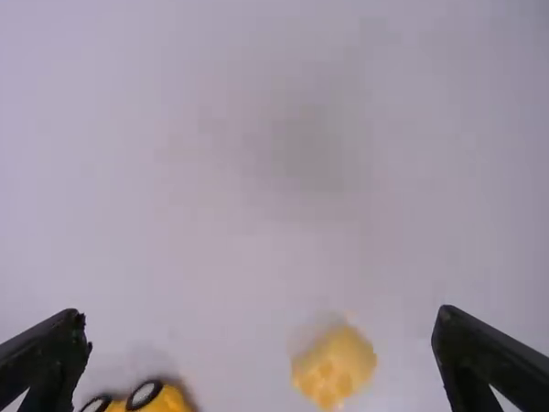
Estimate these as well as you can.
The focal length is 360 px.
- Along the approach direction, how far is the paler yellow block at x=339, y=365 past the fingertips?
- Looks like 9.1 cm.
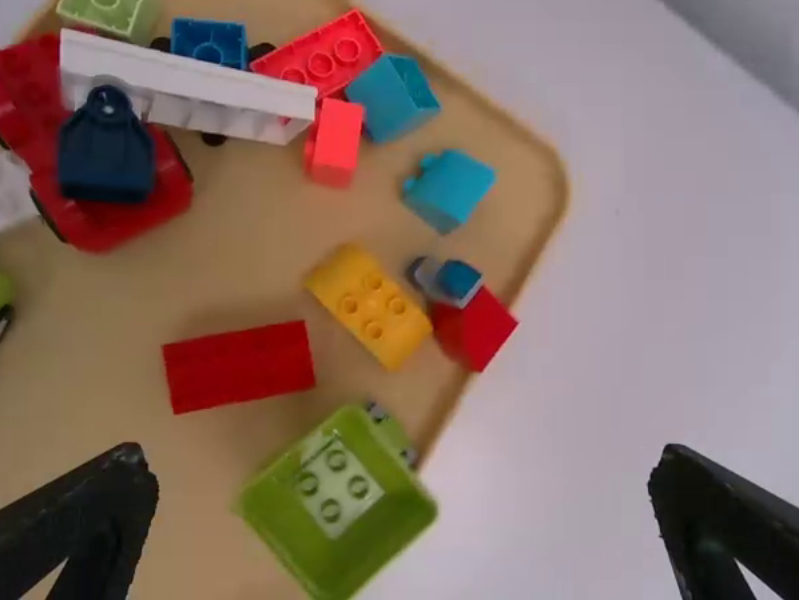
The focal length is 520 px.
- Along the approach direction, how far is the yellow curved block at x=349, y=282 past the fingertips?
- Looks like 15.5 cm.
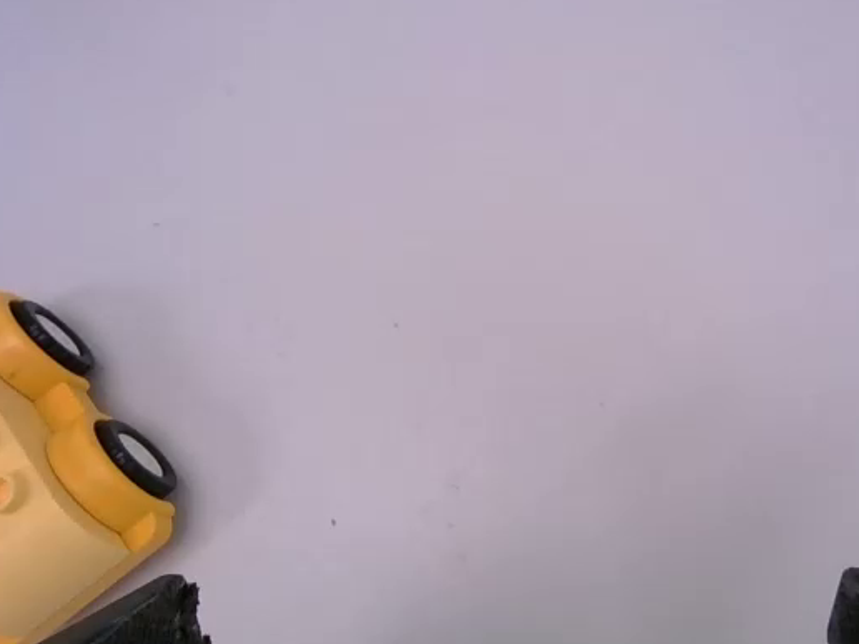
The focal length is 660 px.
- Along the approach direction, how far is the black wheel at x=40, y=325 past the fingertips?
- Looks like 9.8 cm.
